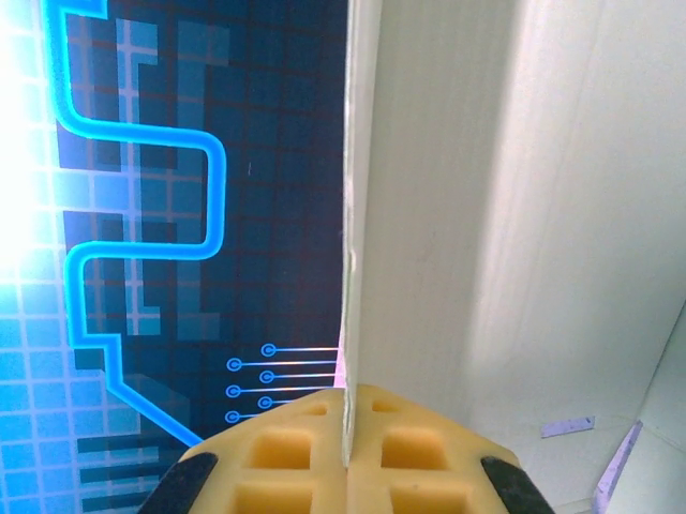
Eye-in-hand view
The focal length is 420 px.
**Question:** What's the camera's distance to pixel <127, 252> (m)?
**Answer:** 0.424

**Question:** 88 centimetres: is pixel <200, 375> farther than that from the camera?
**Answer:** no

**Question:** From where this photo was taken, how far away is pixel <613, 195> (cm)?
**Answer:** 14.0

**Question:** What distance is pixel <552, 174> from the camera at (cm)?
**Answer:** 13.9

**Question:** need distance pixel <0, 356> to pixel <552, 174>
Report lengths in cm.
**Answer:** 52.6

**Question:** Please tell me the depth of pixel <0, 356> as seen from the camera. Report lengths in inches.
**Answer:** 16.7

